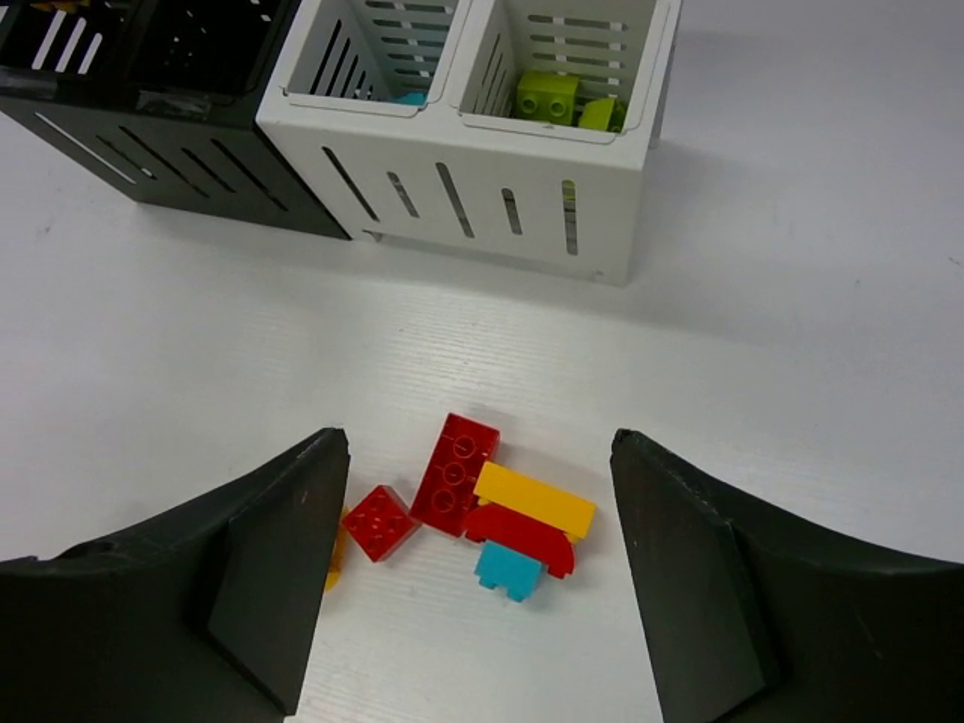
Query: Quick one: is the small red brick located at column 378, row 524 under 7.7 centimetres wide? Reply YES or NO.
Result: YES
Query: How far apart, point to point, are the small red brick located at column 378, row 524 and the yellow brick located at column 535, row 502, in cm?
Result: 9.1 centimetres
